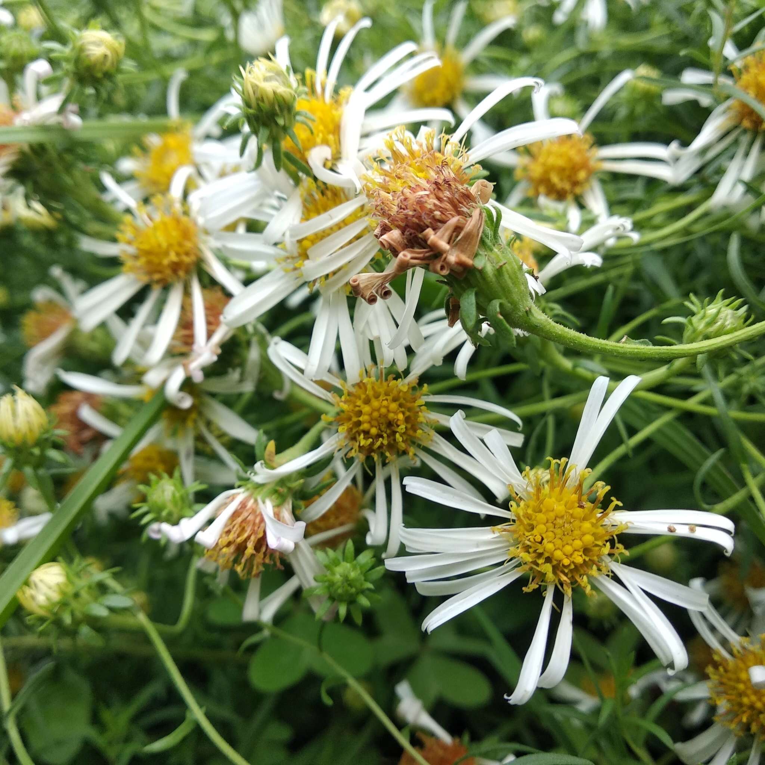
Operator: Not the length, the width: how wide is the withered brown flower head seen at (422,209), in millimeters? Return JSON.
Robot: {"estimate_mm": 10}
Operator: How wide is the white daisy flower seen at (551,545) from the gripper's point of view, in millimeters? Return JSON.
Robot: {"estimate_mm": 30}
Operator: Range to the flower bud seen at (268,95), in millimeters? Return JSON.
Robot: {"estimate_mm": 96}
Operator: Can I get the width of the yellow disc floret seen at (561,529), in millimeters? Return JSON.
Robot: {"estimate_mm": 12}
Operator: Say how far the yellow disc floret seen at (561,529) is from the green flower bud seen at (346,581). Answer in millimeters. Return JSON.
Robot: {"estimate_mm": 21}
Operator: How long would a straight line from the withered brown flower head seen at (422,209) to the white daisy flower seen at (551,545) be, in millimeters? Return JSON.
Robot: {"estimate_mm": 33}
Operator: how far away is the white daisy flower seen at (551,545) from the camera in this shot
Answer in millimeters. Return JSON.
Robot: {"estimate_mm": 96}
